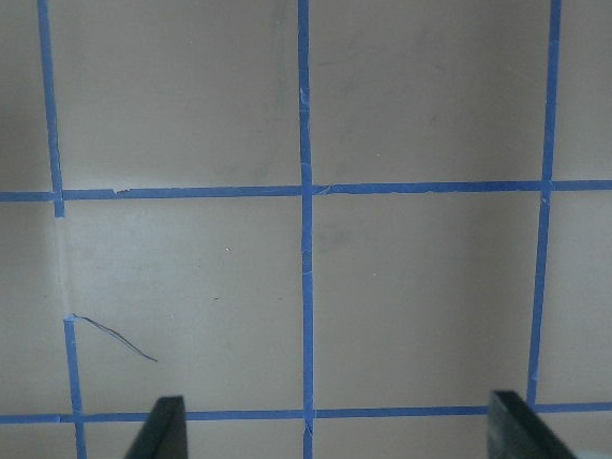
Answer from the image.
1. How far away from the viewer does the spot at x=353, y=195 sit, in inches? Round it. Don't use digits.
twenty inches
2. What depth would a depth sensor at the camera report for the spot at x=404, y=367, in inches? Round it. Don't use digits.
twenty-one inches
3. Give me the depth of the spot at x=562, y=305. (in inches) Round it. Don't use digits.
twenty-one inches
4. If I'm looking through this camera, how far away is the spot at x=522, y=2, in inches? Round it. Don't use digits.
eighteen inches
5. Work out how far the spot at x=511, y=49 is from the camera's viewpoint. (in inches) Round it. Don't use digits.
nineteen inches
